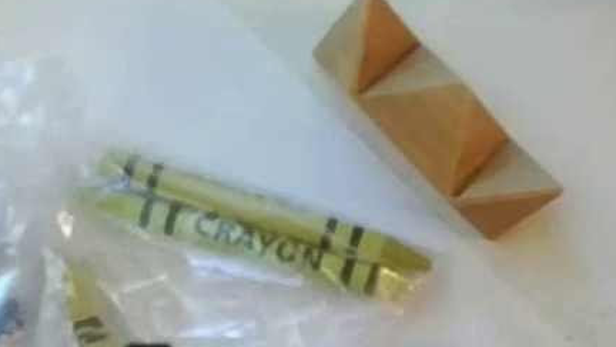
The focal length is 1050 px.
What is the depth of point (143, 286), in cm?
27.2
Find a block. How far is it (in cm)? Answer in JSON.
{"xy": [424, 107], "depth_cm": 23.6}
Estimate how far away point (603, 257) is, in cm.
25.5
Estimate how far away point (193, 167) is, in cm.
26.6
